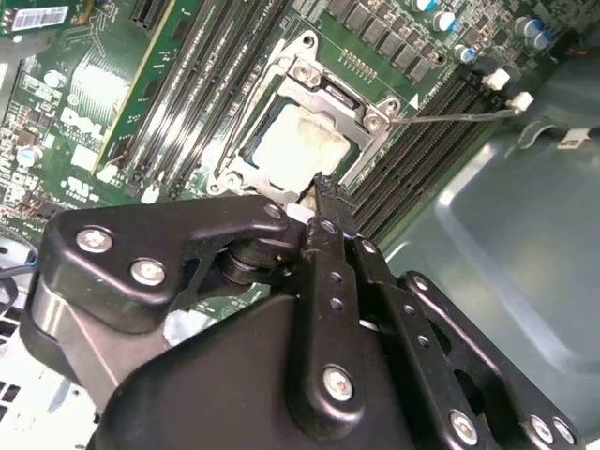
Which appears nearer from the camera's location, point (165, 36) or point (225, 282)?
point (225, 282)

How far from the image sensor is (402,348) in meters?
0.080

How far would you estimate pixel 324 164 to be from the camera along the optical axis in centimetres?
20.7

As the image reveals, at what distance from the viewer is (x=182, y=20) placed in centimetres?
15.4

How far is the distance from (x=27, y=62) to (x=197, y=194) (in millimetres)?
101

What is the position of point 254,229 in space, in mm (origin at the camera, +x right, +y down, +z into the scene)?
(-12, 2, 104)

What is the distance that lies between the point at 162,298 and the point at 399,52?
16.8cm

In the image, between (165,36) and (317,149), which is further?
(317,149)

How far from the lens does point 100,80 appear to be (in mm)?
180

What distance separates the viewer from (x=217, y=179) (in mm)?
210

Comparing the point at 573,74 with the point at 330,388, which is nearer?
the point at 330,388

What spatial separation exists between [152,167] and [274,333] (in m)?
0.156

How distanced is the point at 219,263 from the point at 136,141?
11.9cm

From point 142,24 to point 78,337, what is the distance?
15.1 cm

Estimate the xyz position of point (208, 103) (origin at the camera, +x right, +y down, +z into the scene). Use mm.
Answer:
(-46, -61, 189)

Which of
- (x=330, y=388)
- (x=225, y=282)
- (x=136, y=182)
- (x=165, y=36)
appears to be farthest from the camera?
(x=136, y=182)

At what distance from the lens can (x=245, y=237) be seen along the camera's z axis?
0.343ft

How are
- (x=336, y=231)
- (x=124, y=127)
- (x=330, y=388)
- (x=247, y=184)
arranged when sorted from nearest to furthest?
(x=330, y=388) < (x=336, y=231) < (x=124, y=127) < (x=247, y=184)

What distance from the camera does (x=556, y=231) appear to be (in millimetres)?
163

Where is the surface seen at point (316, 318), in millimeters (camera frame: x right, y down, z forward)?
(4, 19, 75)

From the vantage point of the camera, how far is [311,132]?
0.197 meters

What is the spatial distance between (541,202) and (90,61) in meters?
0.225

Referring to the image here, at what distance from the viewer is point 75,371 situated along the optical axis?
6.6cm
